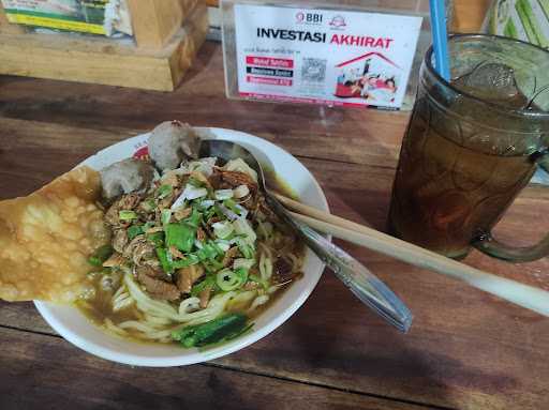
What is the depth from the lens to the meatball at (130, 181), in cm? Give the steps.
Edges: (101, 185), (153, 167)
True size across the line of sight: about 3.6 cm
Size in pixels = sqrt((153 - 101)^2 + (185 - 167)^2) = 55 px
Focal length: about 410 px
Distance from the camera = focal length * true size / size in pixels = 410 * 3.6 / 55 = 26.8 cm
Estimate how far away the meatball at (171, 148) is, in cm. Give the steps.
Edges: (147, 144), (200, 144)
True size across the line of sight: about 3.6 cm
Size in pixels = 200 - 147 = 53 px
Distance from the camera = focal length * true size / size in pixels = 410 * 3.6 / 53 = 27.8 cm
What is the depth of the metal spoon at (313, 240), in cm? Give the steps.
Edges: (205, 139), (411, 324)
True size across the line of sight: about 14.2 cm
Size in pixels = sqrt((411 - 205)^2 + (324 - 139)^2) = 277 px
Distance from the camera = focal length * true size / size in pixels = 410 * 14.2 / 277 = 21.0 cm
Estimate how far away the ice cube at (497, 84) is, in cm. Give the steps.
Edges: (461, 87), (526, 97)
True size across the line of sight: about 3.7 cm
Size in pixels = sqrt((526 - 461)^2 + (97 - 87)^2) = 66 px
Distance from the camera = focal length * true size / size in pixels = 410 * 3.7 / 66 = 23.0 cm
